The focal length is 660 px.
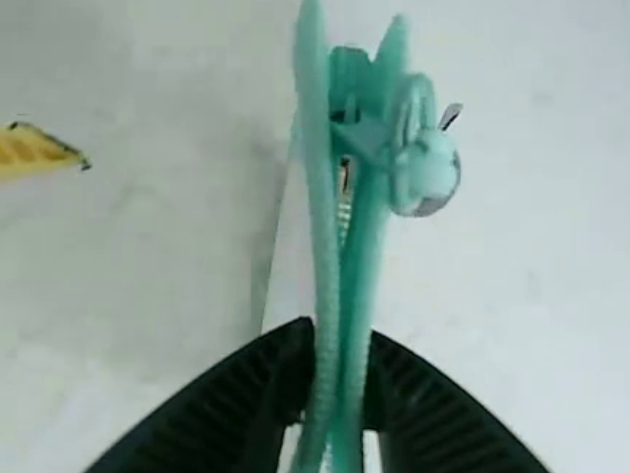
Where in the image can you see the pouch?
(341, 247)

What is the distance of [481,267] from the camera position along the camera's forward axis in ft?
1.323

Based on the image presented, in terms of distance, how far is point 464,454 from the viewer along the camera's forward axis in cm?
9.6

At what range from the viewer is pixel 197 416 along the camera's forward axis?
105 mm

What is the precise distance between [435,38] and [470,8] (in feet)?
0.107

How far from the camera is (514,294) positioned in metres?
0.415

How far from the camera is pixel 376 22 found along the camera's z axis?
369 millimetres

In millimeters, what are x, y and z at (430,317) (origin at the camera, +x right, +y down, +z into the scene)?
(68, 48, 388)

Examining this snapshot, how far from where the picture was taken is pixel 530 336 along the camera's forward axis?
1.382 ft

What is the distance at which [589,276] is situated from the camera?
1.444 ft

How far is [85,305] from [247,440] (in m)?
0.225

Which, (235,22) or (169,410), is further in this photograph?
(235,22)

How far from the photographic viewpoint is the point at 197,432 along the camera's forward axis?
10.1cm

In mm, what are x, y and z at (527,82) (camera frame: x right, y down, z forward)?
(134, -97, 413)

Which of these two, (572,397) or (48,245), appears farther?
(572,397)

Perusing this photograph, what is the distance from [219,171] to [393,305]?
125mm

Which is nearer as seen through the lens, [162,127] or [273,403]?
[273,403]

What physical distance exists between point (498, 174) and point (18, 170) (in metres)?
0.310
